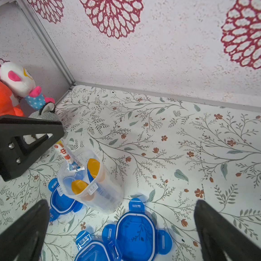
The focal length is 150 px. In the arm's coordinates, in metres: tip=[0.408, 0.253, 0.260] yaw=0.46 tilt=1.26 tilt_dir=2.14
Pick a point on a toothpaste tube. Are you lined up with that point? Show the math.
Toothpaste tube: pixel (65, 154)
Where the gripper would land if it went straight down: (168, 256)
Offset right in the image ≈ -0.124 m
Offset up in the image ≈ 0.110 m
Image right, in the arm's axes = (cos(yaw), sin(yaw)) = (cos(0.46), sin(0.46)) = (0.896, 0.444)
Image up, in the arm's axes = (-sin(yaw), cos(yaw)) = (-0.444, 0.896)
Move = offset right × image right + offset up × image up = -0.124 × (0.896, 0.444) + 0.110 × (-0.444, 0.896) = (-0.160, 0.044) m
Goal = tip + move = (0.408, 0.253) + (-0.160, 0.044) = (0.248, 0.297) m
Distance to move = √((-0.160)² + 0.044²) = 0.166 m
Lined up (within 0.02 m)? 0.166 ≥ 0.02, so no
